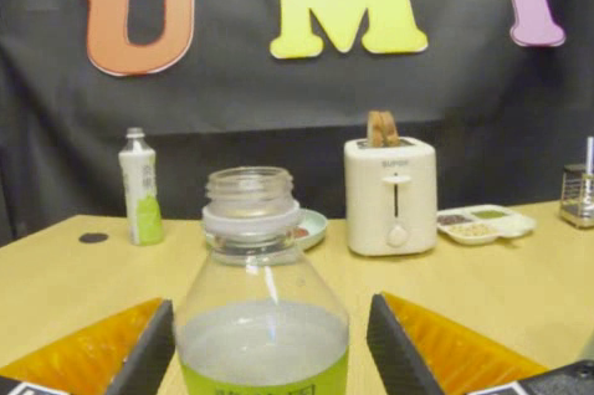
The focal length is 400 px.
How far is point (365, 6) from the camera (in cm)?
79.6
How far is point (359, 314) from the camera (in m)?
0.36
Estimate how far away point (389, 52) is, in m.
0.79
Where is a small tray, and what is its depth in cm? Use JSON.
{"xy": [472, 225], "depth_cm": 56.1}
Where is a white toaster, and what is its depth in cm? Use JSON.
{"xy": [390, 172], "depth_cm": 50.0}
